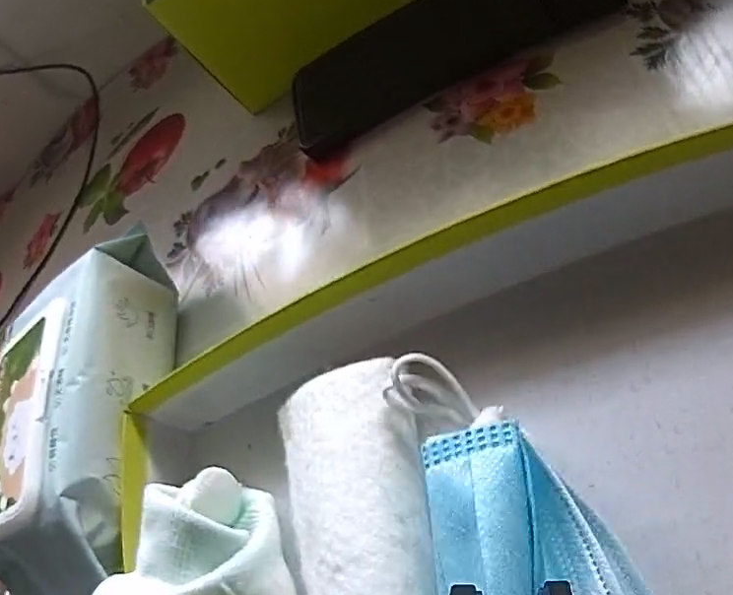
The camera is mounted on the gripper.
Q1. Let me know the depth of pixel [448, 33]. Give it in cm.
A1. 26.6

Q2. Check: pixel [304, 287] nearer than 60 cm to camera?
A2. Yes.

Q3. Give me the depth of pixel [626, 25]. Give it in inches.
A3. 8.9

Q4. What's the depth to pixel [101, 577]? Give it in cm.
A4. 18.2

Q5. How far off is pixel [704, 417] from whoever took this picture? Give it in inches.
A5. 5.4

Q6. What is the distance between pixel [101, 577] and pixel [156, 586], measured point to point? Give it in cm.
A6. 4.4

